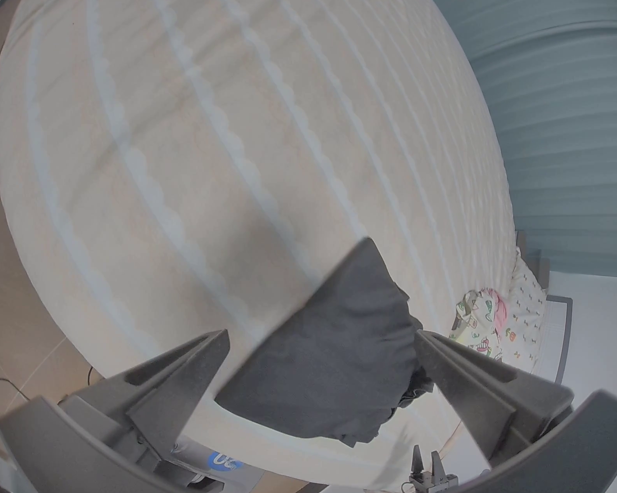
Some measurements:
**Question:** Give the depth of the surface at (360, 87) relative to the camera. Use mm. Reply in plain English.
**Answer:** The surface at (360, 87) is at a depth of 220 millimeters.

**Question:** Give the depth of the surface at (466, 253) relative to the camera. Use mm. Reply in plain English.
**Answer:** The surface at (466, 253) is at a depth of 404 millimeters.

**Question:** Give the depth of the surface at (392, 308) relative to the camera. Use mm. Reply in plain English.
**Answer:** The surface at (392, 308) is at a depth of 251 millimeters.

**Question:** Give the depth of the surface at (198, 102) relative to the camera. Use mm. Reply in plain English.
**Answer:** The surface at (198, 102) is at a depth of 137 millimeters.

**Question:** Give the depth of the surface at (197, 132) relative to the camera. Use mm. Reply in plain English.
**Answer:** The surface at (197, 132) is at a depth of 140 millimeters.

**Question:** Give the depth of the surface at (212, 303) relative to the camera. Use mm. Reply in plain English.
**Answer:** The surface at (212, 303) is at a depth of 156 millimeters.

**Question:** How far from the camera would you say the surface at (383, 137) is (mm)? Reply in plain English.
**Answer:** Measured from the camera, the surface at (383, 137) is 244 millimeters away.

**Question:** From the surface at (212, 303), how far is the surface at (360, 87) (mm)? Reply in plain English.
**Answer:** The distance of the surface at (212, 303) from the surface at (360, 87) is about 307 millimeters.

